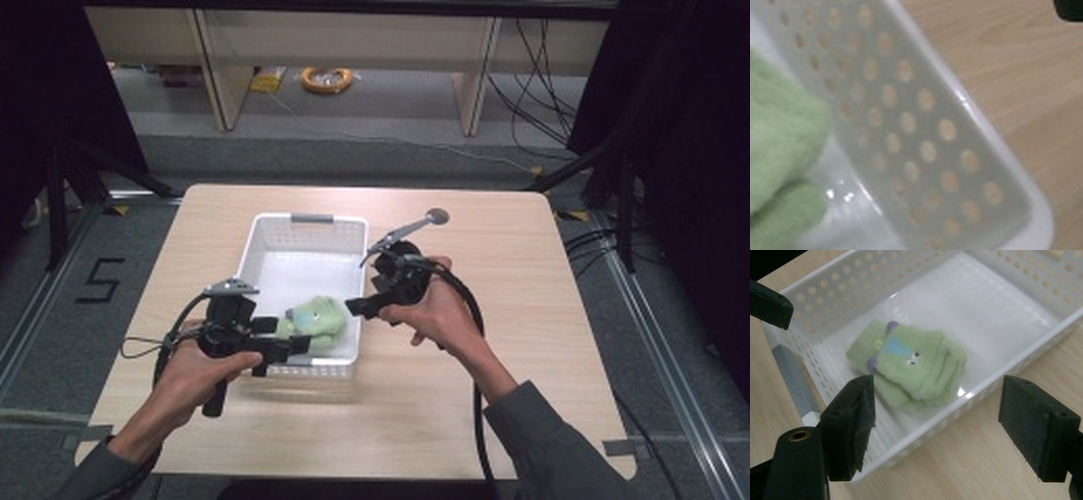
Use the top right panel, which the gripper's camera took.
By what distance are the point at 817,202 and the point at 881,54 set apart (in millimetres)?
67

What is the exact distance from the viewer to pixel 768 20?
28.6 cm

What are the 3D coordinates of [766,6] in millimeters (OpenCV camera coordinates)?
(-81, -63, 285)

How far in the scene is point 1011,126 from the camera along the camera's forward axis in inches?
12.92

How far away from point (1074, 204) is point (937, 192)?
124 millimetres

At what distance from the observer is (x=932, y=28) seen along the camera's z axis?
0.350 m

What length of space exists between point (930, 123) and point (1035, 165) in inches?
4.88

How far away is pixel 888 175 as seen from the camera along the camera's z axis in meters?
0.243

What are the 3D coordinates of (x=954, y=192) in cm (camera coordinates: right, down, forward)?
(1.5, 2.7, 21.3)

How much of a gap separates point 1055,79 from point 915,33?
0.183 metres

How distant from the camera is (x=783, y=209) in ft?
0.658

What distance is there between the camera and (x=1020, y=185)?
0.188 m

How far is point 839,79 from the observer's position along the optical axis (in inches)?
9.92

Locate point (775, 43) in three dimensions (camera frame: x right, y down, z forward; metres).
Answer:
(-0.076, -0.044, 0.286)

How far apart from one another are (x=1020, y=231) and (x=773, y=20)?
0.177 m

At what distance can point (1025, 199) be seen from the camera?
0.187m

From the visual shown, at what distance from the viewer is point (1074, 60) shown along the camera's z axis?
0.391 metres
